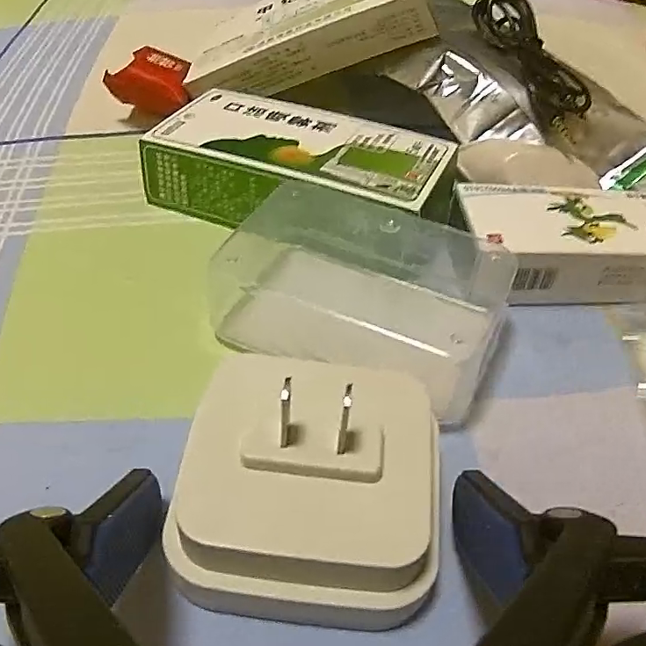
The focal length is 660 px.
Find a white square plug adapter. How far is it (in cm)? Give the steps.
Position in the image: (303, 511)
Edges: (176, 475), (440, 509)
Size in the image = √((440 − 176)² + (509 − 475)²) = 266 px
Physical size ≈ 5.7 cm
Distance = focal length × physical size / size in the image = 660 × 5.7 / 266 = 14.1 cm
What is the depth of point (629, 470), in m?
0.178
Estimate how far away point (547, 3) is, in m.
0.477
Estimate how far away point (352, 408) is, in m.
0.151
